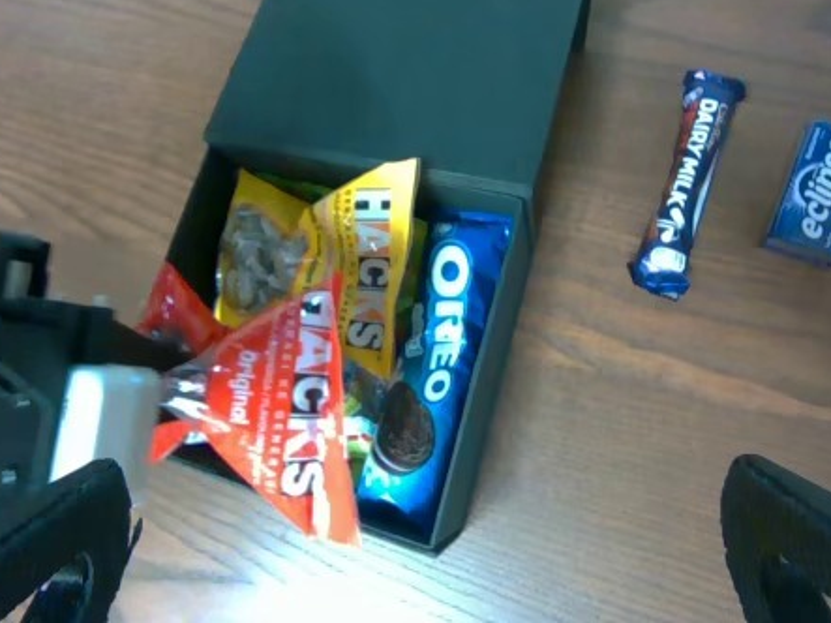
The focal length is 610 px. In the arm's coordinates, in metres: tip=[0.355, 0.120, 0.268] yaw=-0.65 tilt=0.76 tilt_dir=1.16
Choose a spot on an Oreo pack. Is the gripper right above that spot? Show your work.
Oreo pack: pixel (398, 490)
Going straight down, the gripper lands at: (524, 481)
Gap right in the picture ≈ -0.061 m
Gap up in the picture ≈ -0.005 m
Picture right, in the arm's axes = (cos(yaw), sin(yaw)) = (cos(-0.65), sin(-0.65)) = (0.796, -0.605)
Picture up, in the arm's axes = (-sin(yaw), cos(yaw)) = (0.605, 0.796)
Move = gap right × picture right + gap up × picture up = -0.061 × (0.796, -0.605) + (-0.005) × (0.605, 0.796) = (-0.052, 0.033) m
Target = tip + move = (0.355, 0.120) + (-0.052, 0.033) = (0.303, 0.153) m
Length of the move = √((-0.052)² + 0.033²) = 0.062 m
Lined up (within 0.02 m)? 0.062 ≥ 0.02, so no
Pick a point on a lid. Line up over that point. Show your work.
Lid: pixel (407, 47)
Going straight down, the gripper lands at: (524, 481)
Gap right in the picture ≈ -0.051 m
Gap up in the picture ≈ 0.240 m
Picture right, in the arm's axes = (cos(yaw), sin(yaw)) = (cos(-0.65), sin(-0.65)) = (0.796, -0.605)
Picture up, in the arm's axes = (-sin(yaw), cos(yaw)) = (0.605, 0.796)
Move = gap right × picture right + gap up × picture up = -0.051 × (0.796, -0.605) + 0.240 × (0.605, 0.796) = (0.105, 0.222) m
Target = tip + move = (0.355, 0.120) + (0.105, 0.222) = (0.460, 0.342) m
Length of the move = √(0.105² + 0.222²) = 0.246 m
Lined up before the move (within 0.02 m)? 0.246 ≥ 0.02, so no
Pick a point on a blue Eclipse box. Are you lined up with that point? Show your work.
Blue Eclipse box: pixel (811, 227)
Going straight down, the gripper lands at: (524, 481)
Gap right in the picture ≈ 0.165 m
Gap up in the picture ≈ 0.134 m
Picture right, in the arm's axes = (cos(yaw), sin(yaw)) = (cos(-0.65), sin(-0.65)) = (0.796, -0.605)
Picture up, in the arm's axes = (-sin(yaw), cos(yaw)) = (0.605, 0.796)
Move = gap right × picture right + gap up × picture up = 0.165 × (0.796, -0.605) + 0.134 × (0.605, 0.796) = (0.212, 0.007) m
Target = tip + move = (0.355, 0.120) + (0.212, 0.007) = (0.567, 0.127) m
Length of the move = √(0.212² + 0.007²) = 0.212 m
Lined up (within 0.02 m)? 0.212 ≥ 0.02, so no
